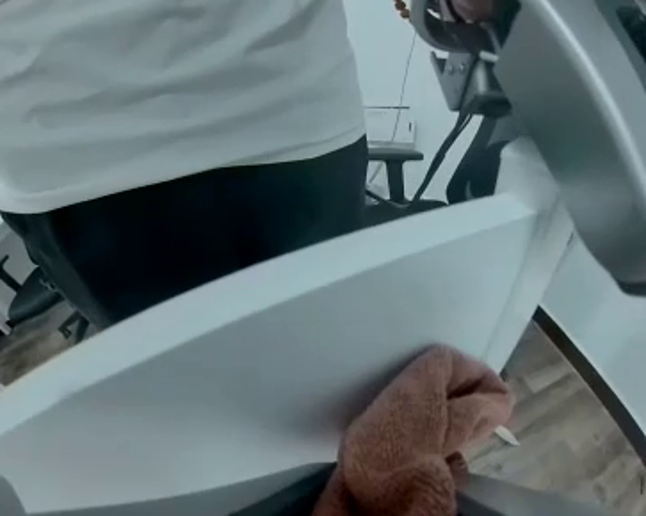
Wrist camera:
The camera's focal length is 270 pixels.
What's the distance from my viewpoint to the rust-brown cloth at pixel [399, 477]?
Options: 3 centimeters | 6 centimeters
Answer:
6 centimeters
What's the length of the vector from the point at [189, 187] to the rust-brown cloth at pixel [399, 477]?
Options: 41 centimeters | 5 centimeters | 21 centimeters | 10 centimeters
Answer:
21 centimeters
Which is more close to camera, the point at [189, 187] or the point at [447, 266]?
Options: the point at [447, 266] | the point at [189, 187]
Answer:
the point at [447, 266]
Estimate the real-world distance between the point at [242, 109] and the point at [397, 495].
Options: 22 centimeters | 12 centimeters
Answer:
22 centimeters
